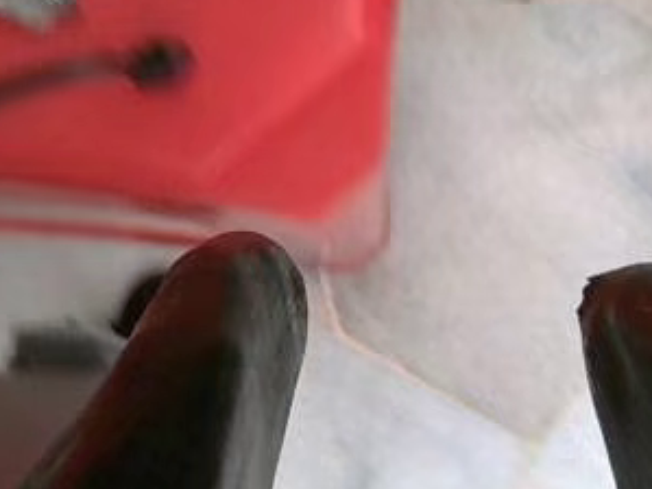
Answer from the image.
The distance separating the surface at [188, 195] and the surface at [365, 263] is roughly 45.0cm.
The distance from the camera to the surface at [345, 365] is 64.0cm.
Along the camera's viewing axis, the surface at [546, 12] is 63.7cm out.
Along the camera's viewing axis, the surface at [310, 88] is 19.3cm out.
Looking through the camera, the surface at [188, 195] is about 19.5cm away.
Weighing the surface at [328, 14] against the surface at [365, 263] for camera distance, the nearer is the surface at [328, 14].
